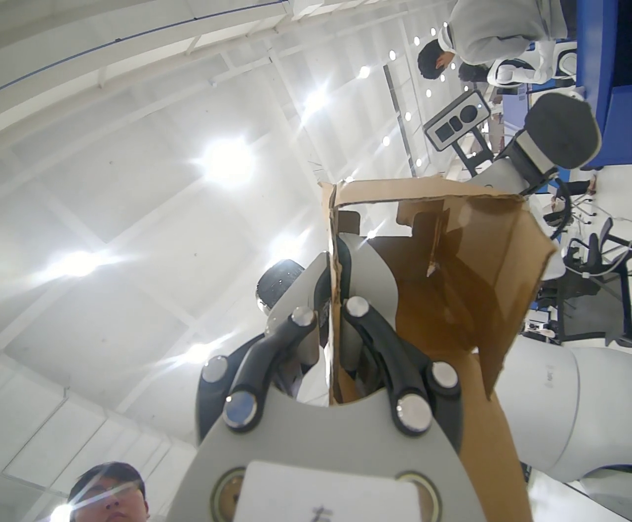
Question: How far away does the carton @ (x=463, y=257) sit from the point where this was shot (centimetres)?
Answer: 16 cm

Question: Pixel (x=194, y=294) is it farther from camera than pixel (x=508, y=280)? Return a boolean.
Answer: true

Question: I want the one farther from the camera, pixel (x=441, y=423) or pixel (x=172, y=78).
Answer: pixel (x=172, y=78)

